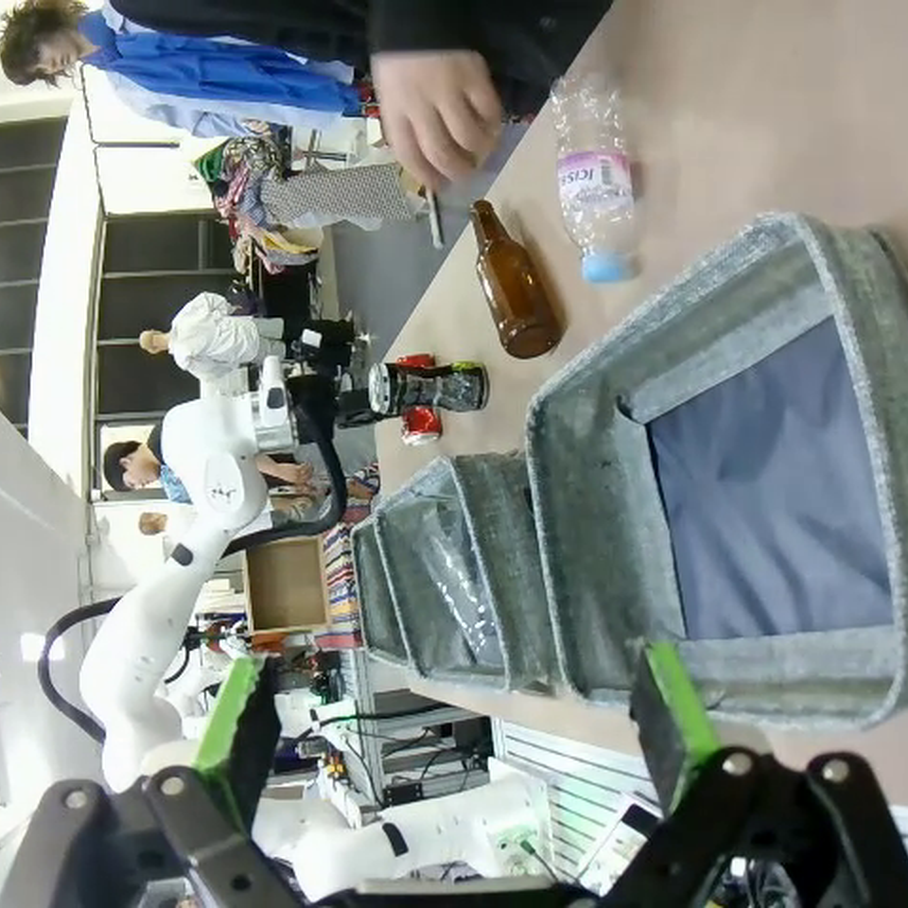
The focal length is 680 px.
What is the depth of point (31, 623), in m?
3.709
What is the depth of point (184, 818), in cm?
8.7
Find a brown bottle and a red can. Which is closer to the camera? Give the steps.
Brown bottle: pixel (519, 301), depth ≈ 60.1 cm
Red can: pixel (422, 434), depth ≈ 97.4 cm
Comparison: 60.1 < 97.4
Closer to the camera: brown bottle
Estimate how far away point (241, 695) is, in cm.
12.7
